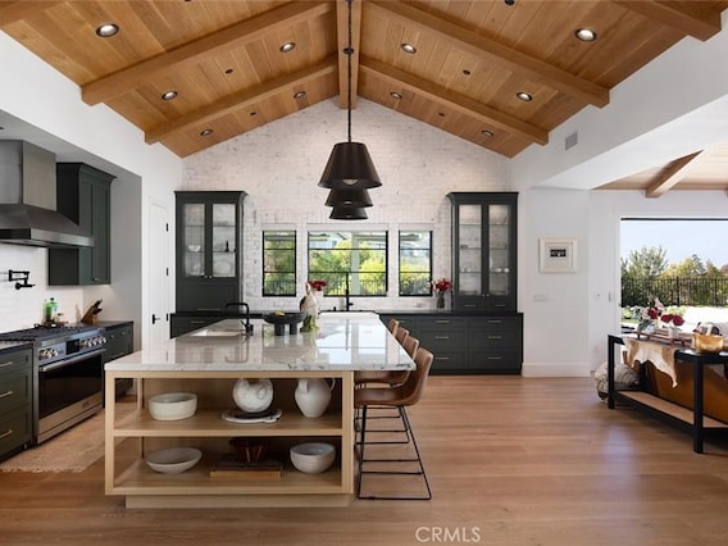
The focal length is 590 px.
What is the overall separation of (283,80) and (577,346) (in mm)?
5230

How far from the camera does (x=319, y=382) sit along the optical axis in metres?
3.47

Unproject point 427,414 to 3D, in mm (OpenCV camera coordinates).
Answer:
(614, 1373, 5714)

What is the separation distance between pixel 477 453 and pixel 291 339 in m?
1.65

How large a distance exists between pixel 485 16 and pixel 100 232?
448 cm

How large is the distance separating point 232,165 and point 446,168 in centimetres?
311

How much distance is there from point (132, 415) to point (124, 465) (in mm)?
864

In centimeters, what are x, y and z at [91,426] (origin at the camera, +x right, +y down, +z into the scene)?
(-244, 137, 522)

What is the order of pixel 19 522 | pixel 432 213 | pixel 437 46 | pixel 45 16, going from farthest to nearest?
pixel 432 213 > pixel 437 46 > pixel 45 16 > pixel 19 522

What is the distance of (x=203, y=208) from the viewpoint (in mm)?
8132

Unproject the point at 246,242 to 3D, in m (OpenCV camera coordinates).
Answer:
(-1.71, -0.44, 8.53)

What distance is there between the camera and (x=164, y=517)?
321 centimetres

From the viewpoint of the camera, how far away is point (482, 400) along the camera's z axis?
6.44m

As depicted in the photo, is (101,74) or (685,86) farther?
(101,74)

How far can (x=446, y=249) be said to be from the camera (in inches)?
341

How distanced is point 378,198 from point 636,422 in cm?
457

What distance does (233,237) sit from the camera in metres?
8.16

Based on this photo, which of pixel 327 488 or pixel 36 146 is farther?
pixel 36 146

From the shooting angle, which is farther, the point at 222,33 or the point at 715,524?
the point at 222,33

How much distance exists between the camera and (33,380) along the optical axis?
4453 millimetres

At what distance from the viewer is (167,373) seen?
3196 millimetres

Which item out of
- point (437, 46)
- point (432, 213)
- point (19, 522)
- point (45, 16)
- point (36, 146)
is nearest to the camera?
point (19, 522)

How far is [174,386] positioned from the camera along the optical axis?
12.0 ft
